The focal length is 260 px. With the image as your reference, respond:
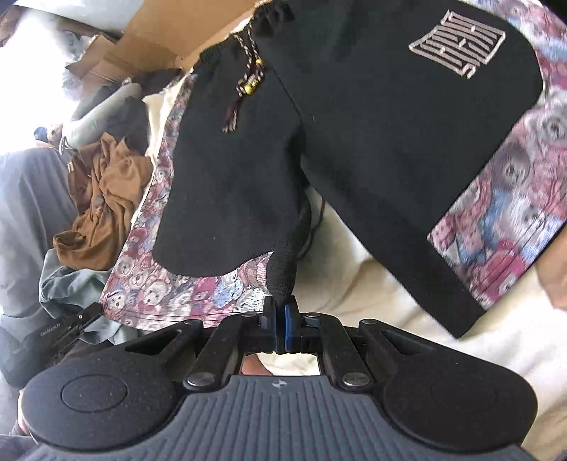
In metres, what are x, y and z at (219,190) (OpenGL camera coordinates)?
(-0.075, 0.060, -0.319)

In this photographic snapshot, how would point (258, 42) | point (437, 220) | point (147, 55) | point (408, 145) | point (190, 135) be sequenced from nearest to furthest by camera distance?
point (437, 220) < point (408, 145) < point (258, 42) < point (190, 135) < point (147, 55)

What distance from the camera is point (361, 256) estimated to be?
20.2 centimetres

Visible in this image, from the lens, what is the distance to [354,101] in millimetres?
221

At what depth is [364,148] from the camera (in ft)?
0.69

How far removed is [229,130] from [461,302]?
32.8cm

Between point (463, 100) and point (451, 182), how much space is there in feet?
0.25

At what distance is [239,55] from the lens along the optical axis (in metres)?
0.34

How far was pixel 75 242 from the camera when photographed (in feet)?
1.57

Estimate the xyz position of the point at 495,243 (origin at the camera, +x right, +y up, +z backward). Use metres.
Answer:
(0.144, -0.003, -0.134)

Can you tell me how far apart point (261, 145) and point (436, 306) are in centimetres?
23.7

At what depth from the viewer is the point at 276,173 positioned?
0.857 feet

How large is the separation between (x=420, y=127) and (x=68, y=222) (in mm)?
788

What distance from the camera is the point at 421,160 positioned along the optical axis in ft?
0.57

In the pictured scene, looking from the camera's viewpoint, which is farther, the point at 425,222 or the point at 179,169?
the point at 179,169

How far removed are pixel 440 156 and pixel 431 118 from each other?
1.46 inches

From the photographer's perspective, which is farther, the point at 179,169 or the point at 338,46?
the point at 179,169

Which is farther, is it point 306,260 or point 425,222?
point 306,260

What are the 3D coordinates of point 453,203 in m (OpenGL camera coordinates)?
(0.121, 0.025, -0.154)

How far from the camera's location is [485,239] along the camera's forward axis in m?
0.14

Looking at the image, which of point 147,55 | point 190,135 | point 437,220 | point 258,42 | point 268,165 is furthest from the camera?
point 147,55

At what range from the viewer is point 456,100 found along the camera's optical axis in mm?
158

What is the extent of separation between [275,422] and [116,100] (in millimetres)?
730
